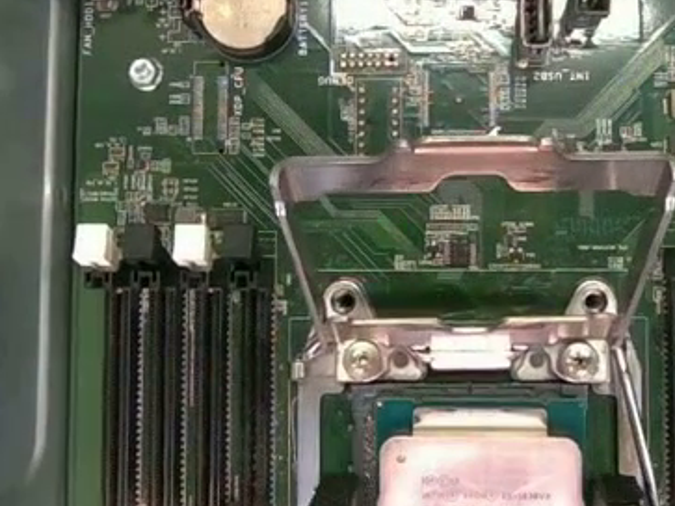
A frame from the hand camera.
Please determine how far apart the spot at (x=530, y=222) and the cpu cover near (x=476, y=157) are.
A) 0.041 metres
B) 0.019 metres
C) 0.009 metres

B) 0.019 metres

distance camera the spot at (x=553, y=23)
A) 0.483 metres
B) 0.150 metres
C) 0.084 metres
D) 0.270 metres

B) 0.150 metres

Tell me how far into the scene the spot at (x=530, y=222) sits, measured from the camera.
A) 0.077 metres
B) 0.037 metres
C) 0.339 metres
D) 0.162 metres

D) 0.162 metres

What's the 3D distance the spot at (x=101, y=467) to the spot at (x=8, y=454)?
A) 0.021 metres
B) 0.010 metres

A) 0.021 metres

